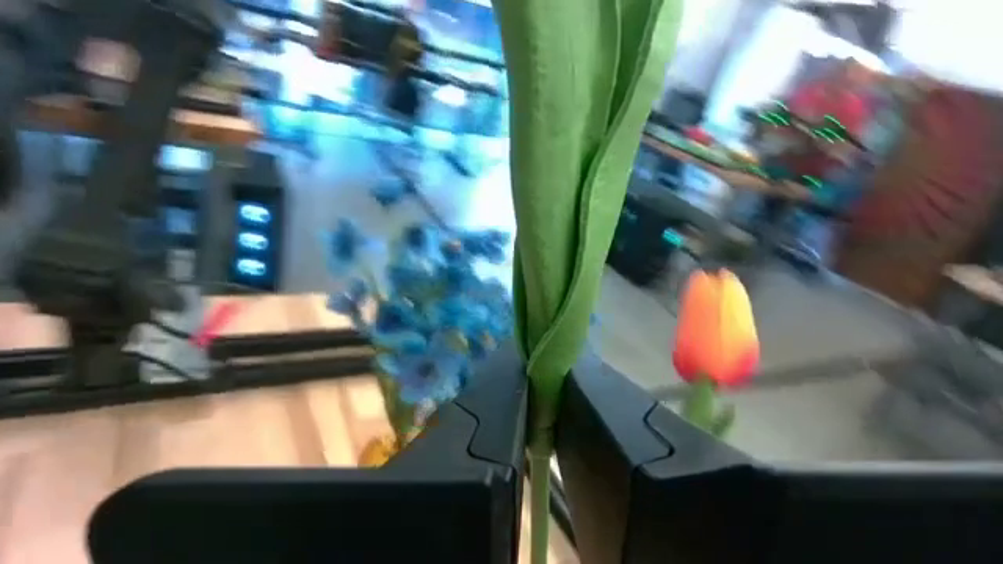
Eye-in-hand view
<question>Quick question, how long is the orange bud at (715, 353)?</question>
<answer>4.6 cm</answer>
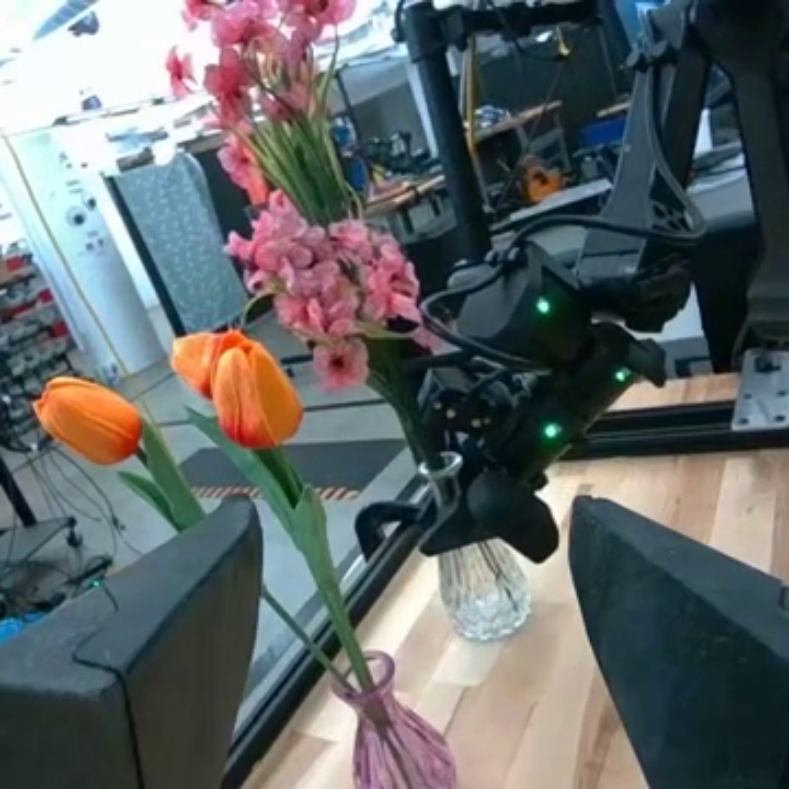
<question>Quick question, how long is the flower at (88, 417)?</question>
<answer>4.5 cm</answer>
